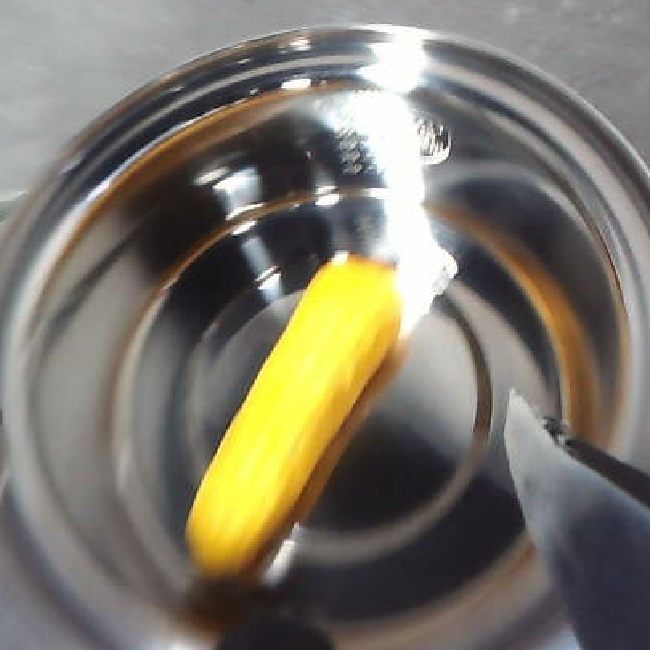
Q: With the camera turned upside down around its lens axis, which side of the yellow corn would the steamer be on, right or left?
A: right
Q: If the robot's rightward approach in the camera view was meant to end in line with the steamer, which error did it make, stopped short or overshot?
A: overshot
